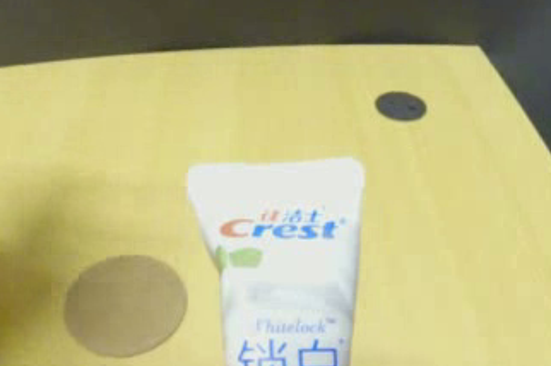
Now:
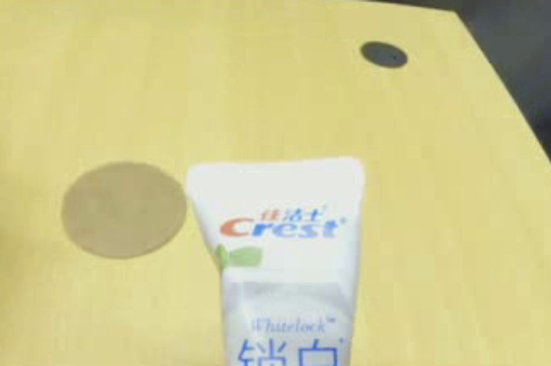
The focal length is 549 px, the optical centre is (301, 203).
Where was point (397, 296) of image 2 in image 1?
out of view
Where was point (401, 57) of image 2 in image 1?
[419, 106]
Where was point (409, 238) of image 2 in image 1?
[427, 320]
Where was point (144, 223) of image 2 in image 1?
[147, 320]
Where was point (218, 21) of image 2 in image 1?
[226, 83]
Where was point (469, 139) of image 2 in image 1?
[497, 194]
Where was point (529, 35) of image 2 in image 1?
out of view
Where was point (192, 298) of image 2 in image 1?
out of view
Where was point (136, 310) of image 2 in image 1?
out of view
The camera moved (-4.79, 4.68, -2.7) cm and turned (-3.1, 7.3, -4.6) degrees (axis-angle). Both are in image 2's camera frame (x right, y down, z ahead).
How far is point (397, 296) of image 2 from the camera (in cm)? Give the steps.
In image 1: out of view, so can't triangulate
Depth ≈ 36.8 cm
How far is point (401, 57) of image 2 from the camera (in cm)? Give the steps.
In image 1: (419, 106)
Lens distortion: too large to triangulate
Depth ≈ 59.5 cm
